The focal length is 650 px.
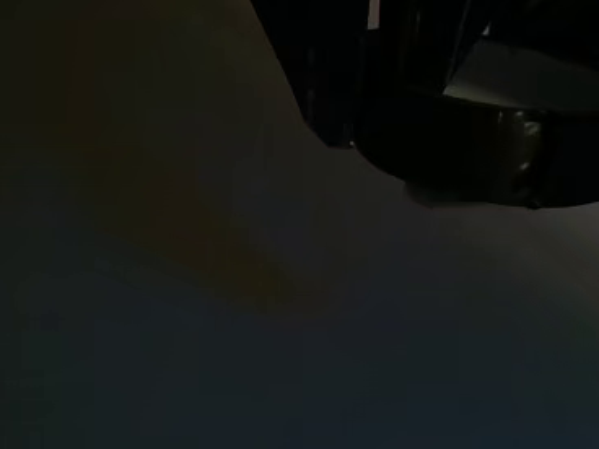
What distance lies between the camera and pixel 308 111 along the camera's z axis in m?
0.09

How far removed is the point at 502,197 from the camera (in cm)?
9.4

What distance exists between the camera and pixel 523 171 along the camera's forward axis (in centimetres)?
9.1

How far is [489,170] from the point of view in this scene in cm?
9.1
